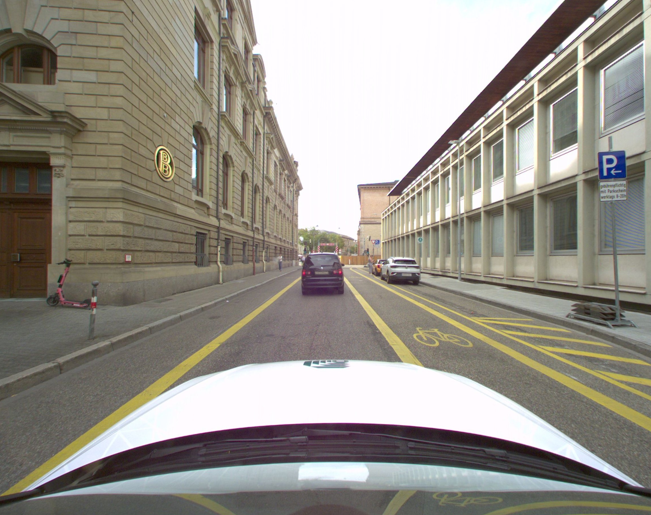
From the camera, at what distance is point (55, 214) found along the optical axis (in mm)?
7476

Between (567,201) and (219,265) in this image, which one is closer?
(567,201)

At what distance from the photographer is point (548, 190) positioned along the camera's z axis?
10691mm

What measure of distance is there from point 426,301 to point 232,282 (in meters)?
10.7

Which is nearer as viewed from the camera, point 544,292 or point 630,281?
point 630,281

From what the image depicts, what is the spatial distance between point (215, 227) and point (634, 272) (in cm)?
1592

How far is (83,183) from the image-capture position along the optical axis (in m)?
7.68

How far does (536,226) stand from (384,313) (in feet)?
27.0

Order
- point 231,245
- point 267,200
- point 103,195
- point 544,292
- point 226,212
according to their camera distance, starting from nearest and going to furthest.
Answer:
1. point 103,195
2. point 544,292
3. point 226,212
4. point 231,245
5. point 267,200

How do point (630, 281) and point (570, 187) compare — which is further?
point (570, 187)

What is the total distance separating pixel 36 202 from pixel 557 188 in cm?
1727

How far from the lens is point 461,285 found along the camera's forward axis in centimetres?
1406

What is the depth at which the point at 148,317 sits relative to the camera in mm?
6519

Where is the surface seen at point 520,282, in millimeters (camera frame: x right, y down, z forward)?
(8499, 1097, 12155)

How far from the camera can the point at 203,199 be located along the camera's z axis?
503 inches

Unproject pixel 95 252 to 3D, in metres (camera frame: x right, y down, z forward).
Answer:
(-6.45, -0.13, 7.64)

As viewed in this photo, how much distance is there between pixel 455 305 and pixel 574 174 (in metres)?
6.09

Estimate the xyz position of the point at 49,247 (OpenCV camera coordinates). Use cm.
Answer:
(-819, -30, 806)

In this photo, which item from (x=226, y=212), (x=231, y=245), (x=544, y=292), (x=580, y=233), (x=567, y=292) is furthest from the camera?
(x=231, y=245)

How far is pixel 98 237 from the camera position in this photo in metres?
7.67

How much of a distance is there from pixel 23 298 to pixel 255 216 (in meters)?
17.4

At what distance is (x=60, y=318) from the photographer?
6009 millimetres

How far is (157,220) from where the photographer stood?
9.30 meters
